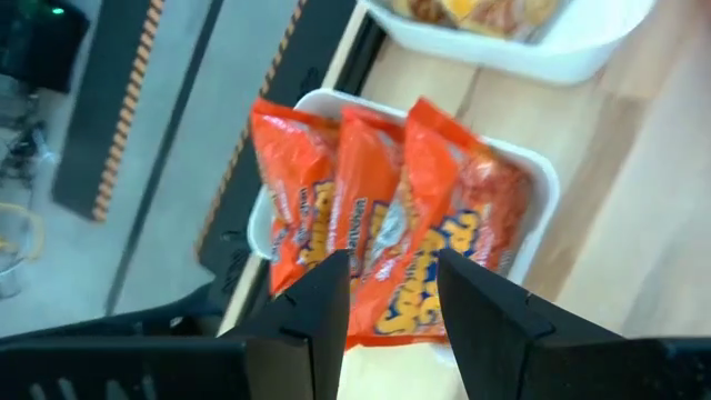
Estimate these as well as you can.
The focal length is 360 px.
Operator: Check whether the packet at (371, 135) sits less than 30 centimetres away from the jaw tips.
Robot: Yes.
